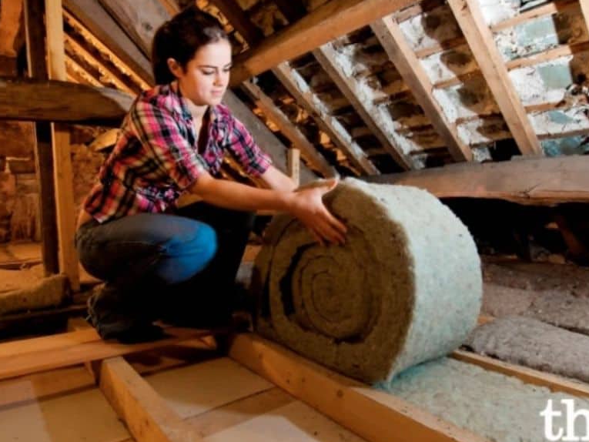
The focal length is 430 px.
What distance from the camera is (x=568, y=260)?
3223 mm

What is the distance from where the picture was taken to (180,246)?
53.1 inches

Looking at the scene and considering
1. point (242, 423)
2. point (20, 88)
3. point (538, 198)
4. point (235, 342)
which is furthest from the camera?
point (538, 198)

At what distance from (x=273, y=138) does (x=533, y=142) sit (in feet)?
5.75

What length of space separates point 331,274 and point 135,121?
757 millimetres

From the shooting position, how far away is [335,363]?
1191 mm

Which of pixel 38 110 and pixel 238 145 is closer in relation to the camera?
pixel 238 145

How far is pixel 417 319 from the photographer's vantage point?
1.03 m

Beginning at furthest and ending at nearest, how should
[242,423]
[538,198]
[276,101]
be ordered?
[276,101]
[538,198]
[242,423]

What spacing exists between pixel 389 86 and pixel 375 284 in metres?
1.80

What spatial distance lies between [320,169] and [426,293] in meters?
2.58

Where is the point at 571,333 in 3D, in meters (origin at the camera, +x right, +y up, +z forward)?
(1.03, -0.42, 1.60)

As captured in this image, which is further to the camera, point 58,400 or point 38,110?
point 38,110

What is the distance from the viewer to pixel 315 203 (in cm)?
114

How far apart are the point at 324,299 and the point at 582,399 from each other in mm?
692

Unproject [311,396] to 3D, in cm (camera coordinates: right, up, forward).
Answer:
(5, -48, 118)

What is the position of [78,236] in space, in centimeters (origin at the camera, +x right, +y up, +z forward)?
(-76, -6, 149)

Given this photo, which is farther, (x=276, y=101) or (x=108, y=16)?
(x=276, y=101)

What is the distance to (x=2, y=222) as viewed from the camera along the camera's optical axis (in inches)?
195

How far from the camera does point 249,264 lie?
2.86 meters

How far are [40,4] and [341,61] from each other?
1712 mm

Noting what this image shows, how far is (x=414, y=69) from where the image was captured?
7.53 feet

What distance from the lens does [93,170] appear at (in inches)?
225
